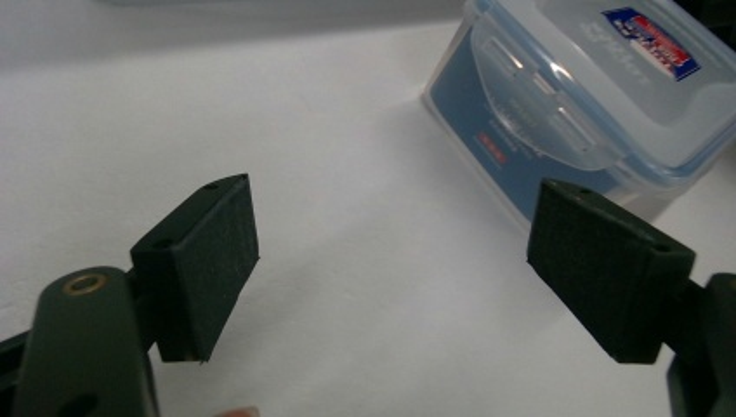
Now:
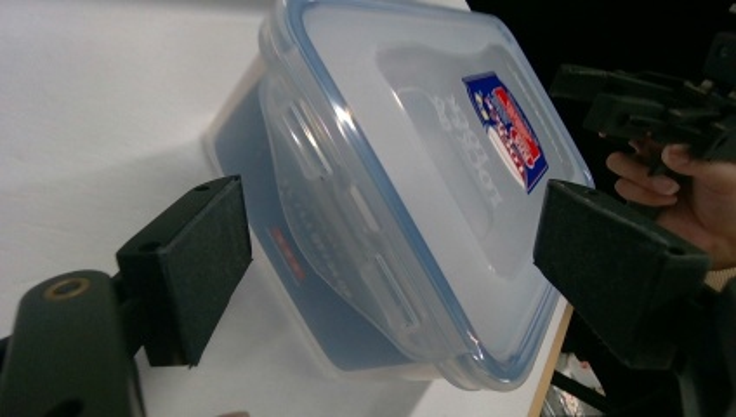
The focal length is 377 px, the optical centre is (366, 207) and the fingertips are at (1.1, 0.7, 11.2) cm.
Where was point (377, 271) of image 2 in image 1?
[561, 119]
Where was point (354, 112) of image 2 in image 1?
[531, 33]
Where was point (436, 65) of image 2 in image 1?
[581, 4]
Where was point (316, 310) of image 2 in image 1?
[514, 182]
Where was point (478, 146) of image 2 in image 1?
[622, 50]
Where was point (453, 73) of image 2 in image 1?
[593, 10]
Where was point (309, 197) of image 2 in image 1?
[508, 93]
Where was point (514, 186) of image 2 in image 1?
[661, 75]
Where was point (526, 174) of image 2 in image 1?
[674, 69]
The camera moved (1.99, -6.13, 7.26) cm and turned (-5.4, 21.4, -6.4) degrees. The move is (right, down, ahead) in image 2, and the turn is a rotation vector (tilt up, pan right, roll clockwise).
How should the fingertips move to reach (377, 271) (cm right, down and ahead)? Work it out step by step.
Same point in image 1: (561, 119)
Lens distortion: small
With the camera's turn undone = (561, 119) rotated by (5.4, -21.4, 6.4) degrees = (417, 106)
Shift in y = 106 - 271 = -165 px
Pixels from centre = 106 - 207 = -101 px
Depth = (focal length * move down - pixels from centre * move ahead) / shift = (377 * (-6.13) - (-101) * 7.26) / (-165) = (-2311.01 - (-733.26)) / (-165) = -1577.75 / (-165) = 9.6 cm
Right of the camera = (x - centre x) * depth / focal length = (377 - 366) * 9.6 / 377 = 0.3 cm
Down from the camera = (y - centre y) * depth / focal length = (271 - 207) * 9.6 / 377 = 1.6 cm
Offset = (right, down, depth) - fingertips = (0.3, 1.6, 9.6) - (1.1, 0.7, 11.2) = (-0.8, 0.9, -1.6) cm
Would closing now pinch that exact spot? yes
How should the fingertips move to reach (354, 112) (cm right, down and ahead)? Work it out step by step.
Same point in image 1: (531, 33)
Lens distortion: small
With the camera's turn undone = (531, 33) rotated by (5.4, -21.4, 6.4) degrees = (403, 18)
Shift in y = 18 - 112 = -94 px
Pixels from centre = 18 - 207 = -189 px
Depth = (focal length * move down - pixels from centre * move ahead) / shift = (377 * (-6.13) - (-189) * 7.26) / (-94) = (-2311.01 - (-1372.14)) / (-94) = -938.87 / (-94) = 10.0 cm
Right of the camera = (x - centre x) * depth / focal length = (354 - 366) * 10.0 / 377 = -0.3 cm
Down from the camera = (y - centre y) * depth / focal length = (112 - 207) * 10.0 / 377 = -2.5 cm
Offset = (right, down, depth) - fingertips = (-0.3, -2.5, 10.0) - (1.1, 0.7, 11.2) = (-1.4, -3.2, -1.2) cm
Would closing now pinch that exact spot? no
